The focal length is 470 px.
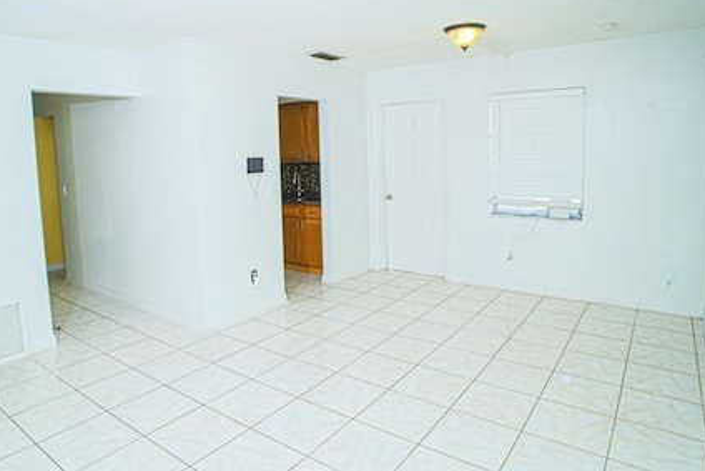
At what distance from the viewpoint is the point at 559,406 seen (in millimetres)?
2943

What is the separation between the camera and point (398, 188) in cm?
573

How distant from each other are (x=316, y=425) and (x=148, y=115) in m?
2.93

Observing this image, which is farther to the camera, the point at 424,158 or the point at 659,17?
the point at 424,158

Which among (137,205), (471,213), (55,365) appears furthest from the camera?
(471,213)

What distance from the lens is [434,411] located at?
2.86 metres

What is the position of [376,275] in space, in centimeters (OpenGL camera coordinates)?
(26, -46, -574)

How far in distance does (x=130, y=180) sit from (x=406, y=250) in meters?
3.22

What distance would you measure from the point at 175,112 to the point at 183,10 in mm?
1064

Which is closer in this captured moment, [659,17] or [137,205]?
[659,17]

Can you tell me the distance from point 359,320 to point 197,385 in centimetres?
162

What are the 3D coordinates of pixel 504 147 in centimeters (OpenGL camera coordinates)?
(153, 91, -491)

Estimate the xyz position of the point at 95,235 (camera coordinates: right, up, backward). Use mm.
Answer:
(-2793, 3, -4917)

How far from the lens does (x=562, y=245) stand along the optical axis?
15.7 feet

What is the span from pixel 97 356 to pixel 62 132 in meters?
2.92

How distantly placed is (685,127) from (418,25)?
2.44m

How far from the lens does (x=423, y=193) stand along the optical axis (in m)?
5.56

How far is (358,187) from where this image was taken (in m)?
5.64

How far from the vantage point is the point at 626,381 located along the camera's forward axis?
10.6 feet

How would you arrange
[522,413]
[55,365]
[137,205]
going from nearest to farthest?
[522,413]
[55,365]
[137,205]

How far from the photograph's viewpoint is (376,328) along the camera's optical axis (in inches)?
162

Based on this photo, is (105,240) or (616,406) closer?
(616,406)

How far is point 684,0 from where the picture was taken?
3.14 m
